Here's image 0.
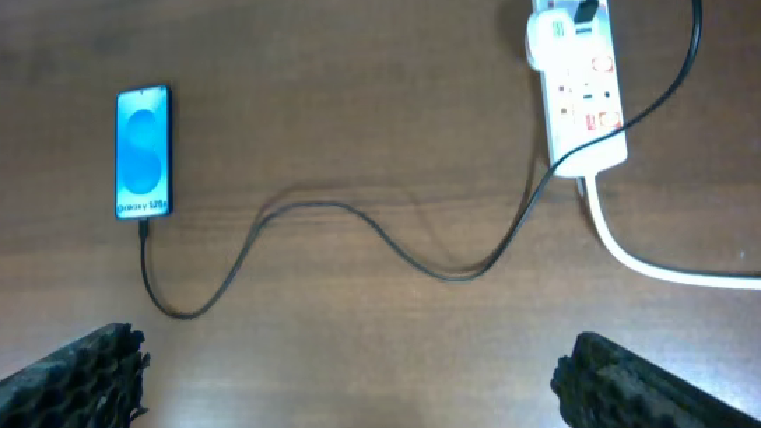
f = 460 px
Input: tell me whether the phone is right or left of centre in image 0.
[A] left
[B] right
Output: A
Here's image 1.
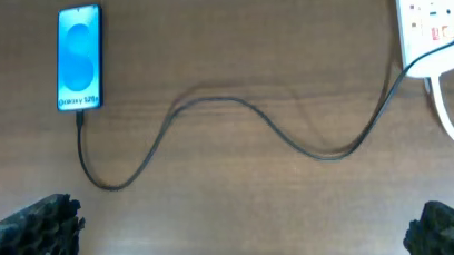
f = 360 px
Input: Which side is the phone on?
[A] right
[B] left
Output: B
